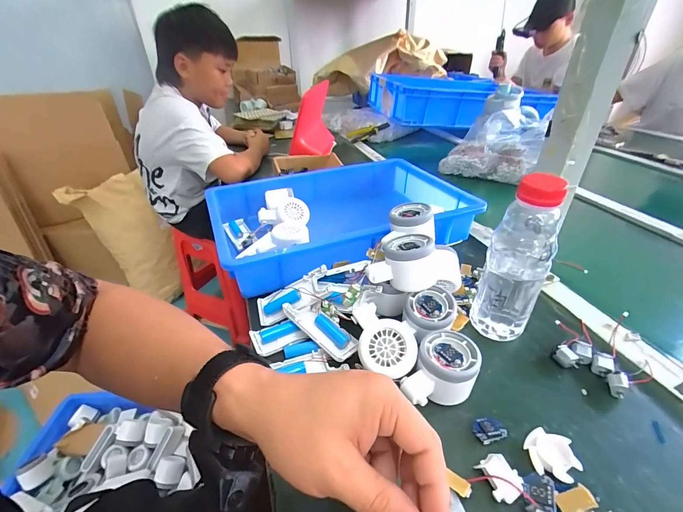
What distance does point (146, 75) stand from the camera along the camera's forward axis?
169.2cm

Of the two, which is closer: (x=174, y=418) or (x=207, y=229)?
(x=174, y=418)

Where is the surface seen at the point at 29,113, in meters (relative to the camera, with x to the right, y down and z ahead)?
(-1.208, -0.551, 1.259)

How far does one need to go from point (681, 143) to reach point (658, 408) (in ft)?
4.22

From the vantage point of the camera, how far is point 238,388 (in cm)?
22.2

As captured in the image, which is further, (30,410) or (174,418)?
(30,410)

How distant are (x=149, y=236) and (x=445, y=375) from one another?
4.788 feet

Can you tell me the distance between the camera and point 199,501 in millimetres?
409

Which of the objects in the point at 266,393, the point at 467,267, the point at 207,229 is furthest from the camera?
the point at 207,229

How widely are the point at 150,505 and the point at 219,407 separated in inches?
11.85

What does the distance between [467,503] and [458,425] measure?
0.219 feet

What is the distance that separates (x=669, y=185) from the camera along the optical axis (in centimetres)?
121.0

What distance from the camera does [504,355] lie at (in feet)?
1.27

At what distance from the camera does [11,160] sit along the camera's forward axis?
1260 mm

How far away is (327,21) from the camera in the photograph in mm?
1998

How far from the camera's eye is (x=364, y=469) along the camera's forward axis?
19.4 centimetres

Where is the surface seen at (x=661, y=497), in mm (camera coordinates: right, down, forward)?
(261, 197, 265)

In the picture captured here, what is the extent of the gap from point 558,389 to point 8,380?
1.655 feet

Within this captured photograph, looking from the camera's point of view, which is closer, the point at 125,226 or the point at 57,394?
the point at 57,394

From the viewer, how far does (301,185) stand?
0.70 m

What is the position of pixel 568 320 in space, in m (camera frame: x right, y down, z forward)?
(0.291, 0.083, 0.417)

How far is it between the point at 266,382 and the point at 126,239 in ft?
4.88

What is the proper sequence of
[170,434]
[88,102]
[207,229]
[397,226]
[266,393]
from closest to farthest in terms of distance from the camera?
[266,393], [397,226], [170,434], [207,229], [88,102]
